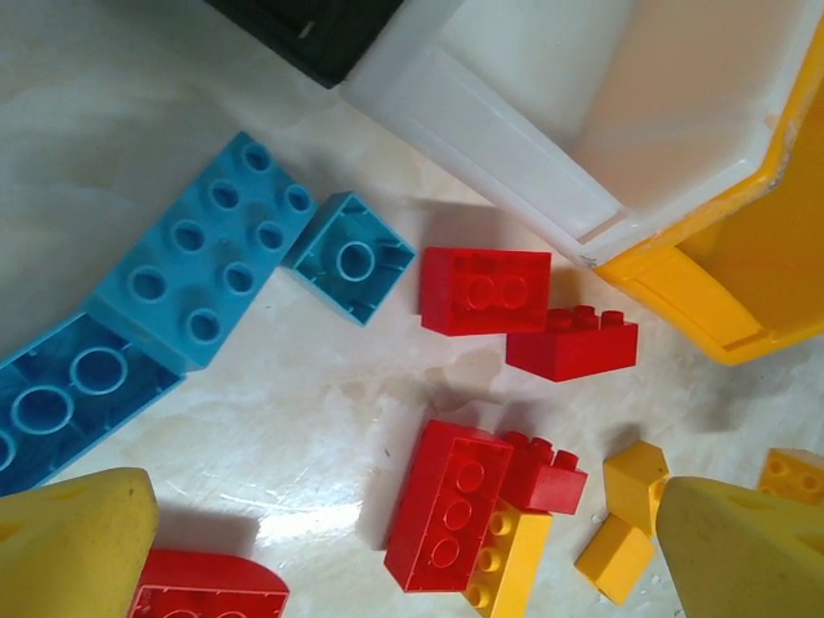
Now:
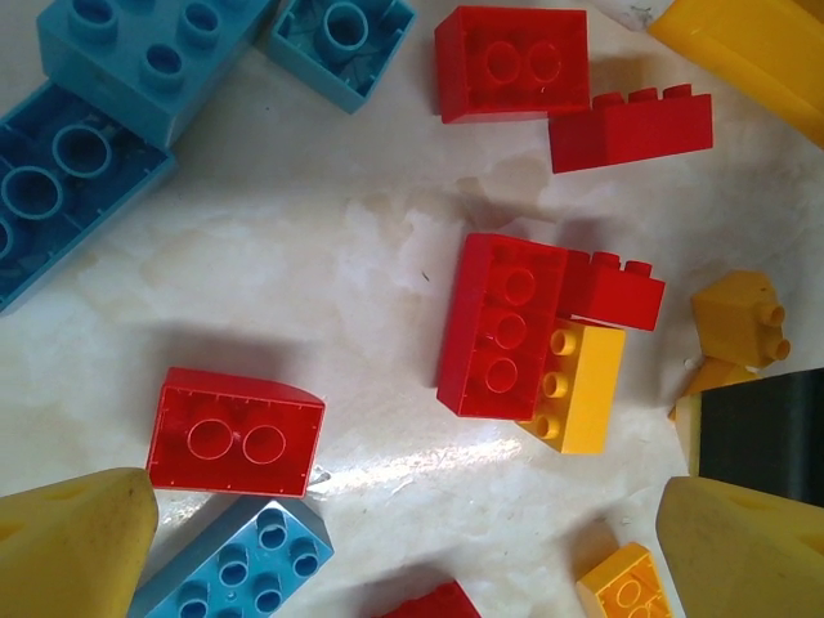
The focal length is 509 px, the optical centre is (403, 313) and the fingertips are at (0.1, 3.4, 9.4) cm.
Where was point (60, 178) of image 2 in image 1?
[73, 396]
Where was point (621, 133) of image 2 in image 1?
[568, 356]
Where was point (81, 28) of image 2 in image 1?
[136, 303]
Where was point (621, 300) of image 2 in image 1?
[551, 491]
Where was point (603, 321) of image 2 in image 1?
[535, 507]
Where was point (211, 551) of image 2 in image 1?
out of view
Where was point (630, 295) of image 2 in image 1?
[559, 487]
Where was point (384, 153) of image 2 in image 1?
[366, 347]
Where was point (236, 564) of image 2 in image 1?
out of view
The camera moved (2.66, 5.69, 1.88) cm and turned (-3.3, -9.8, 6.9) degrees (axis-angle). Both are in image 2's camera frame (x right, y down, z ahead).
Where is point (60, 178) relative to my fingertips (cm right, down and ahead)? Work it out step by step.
Same point in image 1: (73, 396)
Lens distortion: small
Corrected for the turn = (73, 396) rotated by (3.3, 9.8, -6.9) degrees = (197, 391)
Parallax in y = 391 - 178 = 213 px
Pixels from centre = 391 - 313 = 78 px
Depth = (focal length * move down - pixels from centre * move ahead) / parallax = (509 * 5.69 - 78 * 1.88) / 213 = (2896.21 - 146.64) / 213 = 2749.57 / 213 = 12.9 cm
Right of the camera = (x - centre x) * depth / focal length = (60 - 403) * 12.9 / 509 = -8.7 cm
Down from the camera = (y - centre y) * depth / focal length = (178 - 313) * 12.9 / 509 = -3.4 cm
Offset = (right, down, depth) - fingertips = (-8.7, -3.4, 12.9) - (0.1, 3.4, 9.4) = (-8.8, -6.8, 3.5) cm
Would the fingertips close on that exact spot? no
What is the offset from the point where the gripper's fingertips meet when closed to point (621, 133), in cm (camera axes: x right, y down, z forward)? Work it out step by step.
Same point in image 1: (568, 356)
Lens distortion: small
Corrected for the turn = (568, 356) rotated by (3.3, 9.8, -6.9) degrees = (673, 302)
Parallax in y = 302 - 133 = 169 px
Pixels from centre = 302 - 313 = -11 px
Depth = (focal length * move down - pixels from centre * move ahead) / parallax = (509 * 5.69 - (-11) * 1.88) / 169 = (2896.21 - (-20.68)) / 169 = 2916.89 / 169 = 17.3 cm
Right of the camera = (x - centre x) * depth / focal length = (621 - 403) * 17.3 / 509 = 7.4 cm
Down from the camera = (y - centre y) * depth / focal length = (133 - 313) * 17.3 / 509 = -6.1 cm
Offset = (right, down, depth) - fingertips = (7.4, -6.1, 17.3) - (0.1, 3.4, 9.4) = (7.3, -9.5, 7.9) cm
Would the fingertips close on that exact spot? no
